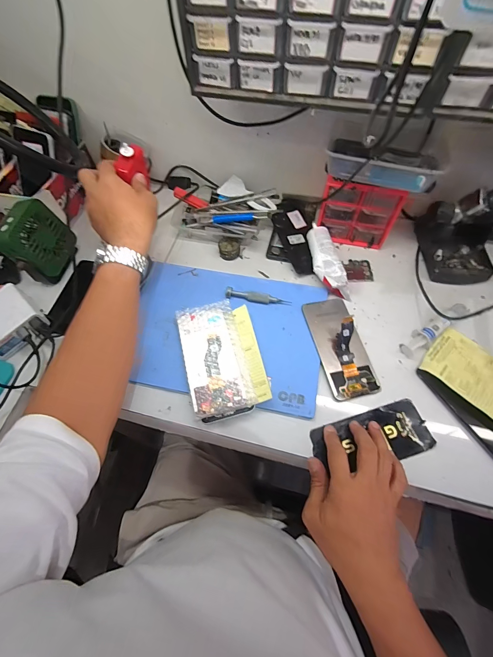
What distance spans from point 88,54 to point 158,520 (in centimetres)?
80.4

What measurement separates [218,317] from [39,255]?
0.307 m

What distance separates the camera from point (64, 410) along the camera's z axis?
0.322 metres

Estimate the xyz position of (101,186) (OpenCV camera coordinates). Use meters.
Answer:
(-0.187, -0.184, 0.390)

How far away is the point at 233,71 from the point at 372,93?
16.8 centimetres

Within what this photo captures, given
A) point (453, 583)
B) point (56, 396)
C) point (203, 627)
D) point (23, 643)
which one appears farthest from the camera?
point (453, 583)

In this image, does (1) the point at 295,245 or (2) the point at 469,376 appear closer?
(2) the point at 469,376

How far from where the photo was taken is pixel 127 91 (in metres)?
0.585

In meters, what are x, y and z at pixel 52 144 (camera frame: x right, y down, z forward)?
(-0.332, -0.315, 0.518)

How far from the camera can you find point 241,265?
551 mm

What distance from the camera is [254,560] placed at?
32.7cm

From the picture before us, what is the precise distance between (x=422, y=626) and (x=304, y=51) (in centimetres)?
60.4

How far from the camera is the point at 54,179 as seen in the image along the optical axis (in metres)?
0.542

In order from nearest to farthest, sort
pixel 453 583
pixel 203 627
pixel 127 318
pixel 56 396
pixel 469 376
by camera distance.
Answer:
pixel 203 627 < pixel 56 396 < pixel 127 318 < pixel 469 376 < pixel 453 583

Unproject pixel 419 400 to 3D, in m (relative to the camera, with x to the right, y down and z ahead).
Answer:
(0.242, 0.101, 0.423)

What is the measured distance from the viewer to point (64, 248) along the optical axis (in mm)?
529

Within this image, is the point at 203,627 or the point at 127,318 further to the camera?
the point at 127,318

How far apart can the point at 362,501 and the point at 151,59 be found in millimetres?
783

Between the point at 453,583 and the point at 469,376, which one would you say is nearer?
the point at 469,376

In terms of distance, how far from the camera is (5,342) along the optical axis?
17.65 inches

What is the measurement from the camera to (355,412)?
1.369 ft

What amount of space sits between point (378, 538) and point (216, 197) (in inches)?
22.37

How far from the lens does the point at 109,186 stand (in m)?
0.387
